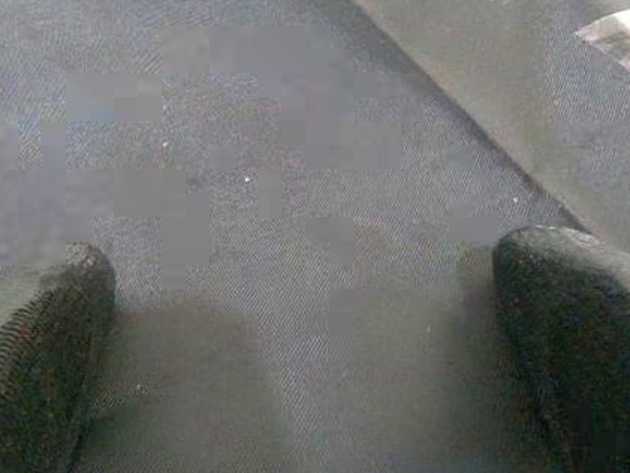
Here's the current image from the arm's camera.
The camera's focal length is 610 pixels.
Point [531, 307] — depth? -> 9.0 cm
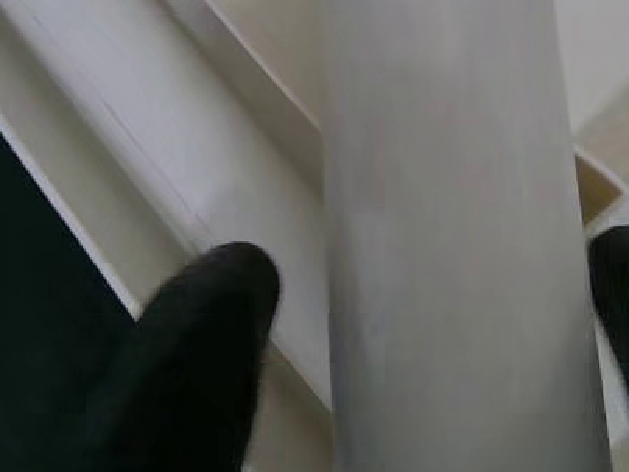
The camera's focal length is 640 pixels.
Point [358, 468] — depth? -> 8.4 cm
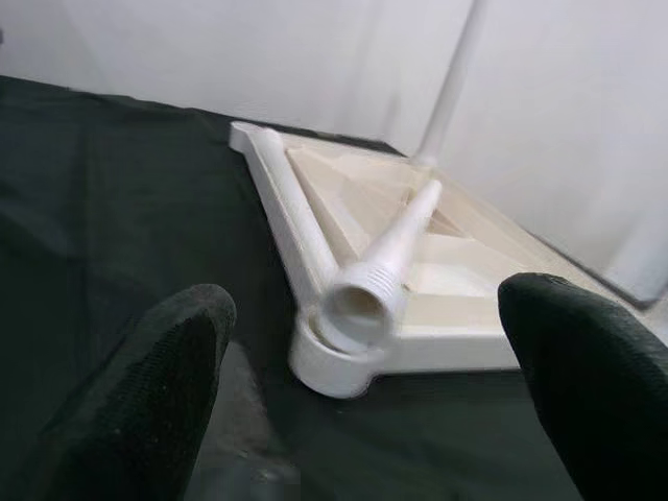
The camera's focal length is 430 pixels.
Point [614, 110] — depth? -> 80.0 cm
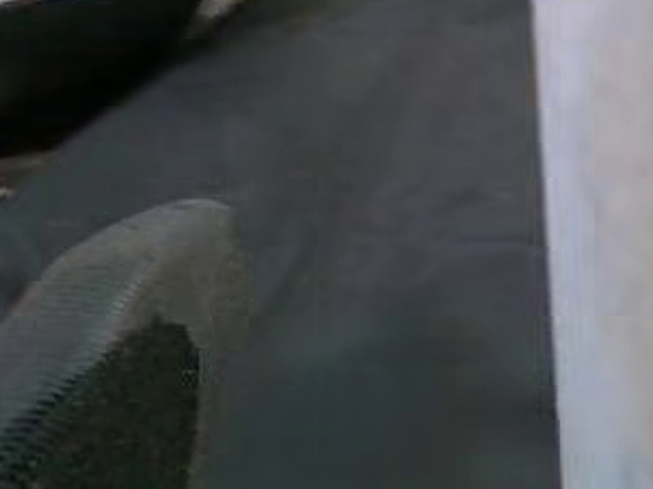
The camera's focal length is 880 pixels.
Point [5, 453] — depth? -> 6.6 cm
